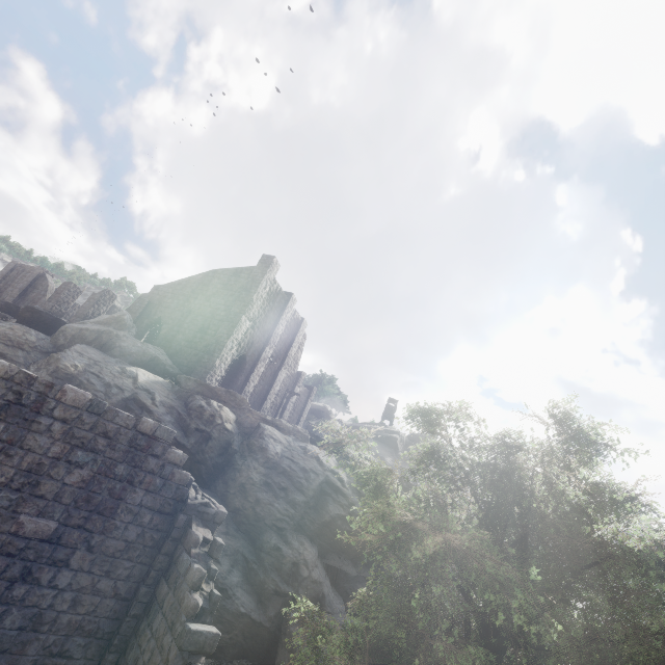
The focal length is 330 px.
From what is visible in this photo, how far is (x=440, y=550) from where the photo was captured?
463 cm

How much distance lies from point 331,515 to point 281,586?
3.86m

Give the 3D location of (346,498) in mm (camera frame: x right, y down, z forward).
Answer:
(745, 8801, 17656)

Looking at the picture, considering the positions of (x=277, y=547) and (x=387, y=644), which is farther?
(x=277, y=547)

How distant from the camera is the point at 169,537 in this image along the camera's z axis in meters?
9.40

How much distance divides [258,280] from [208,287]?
4.73 m

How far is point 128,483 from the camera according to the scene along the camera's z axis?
9180 millimetres

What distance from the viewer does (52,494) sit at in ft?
26.9

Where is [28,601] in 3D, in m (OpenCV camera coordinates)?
(-7.01, 6.19, 7.67)

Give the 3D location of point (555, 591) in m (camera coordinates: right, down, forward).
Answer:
(4.73, 5.50, 7.05)

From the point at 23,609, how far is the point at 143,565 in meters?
2.44

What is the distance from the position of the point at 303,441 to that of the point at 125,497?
12368mm

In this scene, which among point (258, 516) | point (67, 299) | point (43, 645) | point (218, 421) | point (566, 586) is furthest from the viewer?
point (67, 299)

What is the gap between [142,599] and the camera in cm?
877

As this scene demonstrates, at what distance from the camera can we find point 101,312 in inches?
1200

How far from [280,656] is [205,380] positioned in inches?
612

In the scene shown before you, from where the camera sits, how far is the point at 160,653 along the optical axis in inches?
282

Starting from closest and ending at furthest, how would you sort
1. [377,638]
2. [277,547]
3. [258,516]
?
[377,638] → [277,547] → [258,516]

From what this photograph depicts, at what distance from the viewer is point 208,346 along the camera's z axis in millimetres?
25203

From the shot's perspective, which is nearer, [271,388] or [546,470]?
[546,470]

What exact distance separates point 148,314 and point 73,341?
9.82 meters

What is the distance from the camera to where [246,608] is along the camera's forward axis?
13.1 meters

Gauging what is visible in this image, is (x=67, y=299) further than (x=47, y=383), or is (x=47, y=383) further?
(x=67, y=299)
